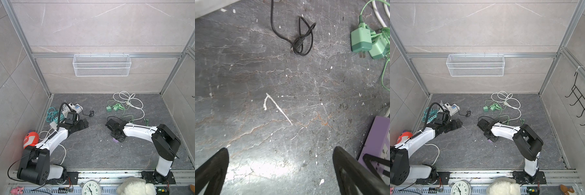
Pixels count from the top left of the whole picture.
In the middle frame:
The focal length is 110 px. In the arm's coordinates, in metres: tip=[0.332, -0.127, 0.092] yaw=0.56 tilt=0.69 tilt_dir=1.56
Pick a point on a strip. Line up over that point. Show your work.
Strip: pixel (378, 135)
Going straight down, the gripper lands at: (259, 133)
Error right in the image ≈ 0.277 m
Error up in the image ≈ -0.029 m
Image right, in the arm's axes = (cos(yaw), sin(yaw)) = (cos(0.56), sin(0.56)) = (0.847, 0.531)
Image up, in the arm's axes = (-sin(yaw), cos(yaw)) = (-0.531, 0.847)
Move = error right × image right + error up × image up = 0.277 × (0.847, 0.531) + (-0.029) × (-0.531, 0.847) = (0.250, 0.123) m
Target = tip + move = (0.332, -0.127) + (0.250, 0.123) = (0.582, -0.004) m
Distance to move = √(0.250² + 0.123²) = 0.279 m
Lined up before the move (within 0.02 m)? 0.279 ≥ 0.02, so no
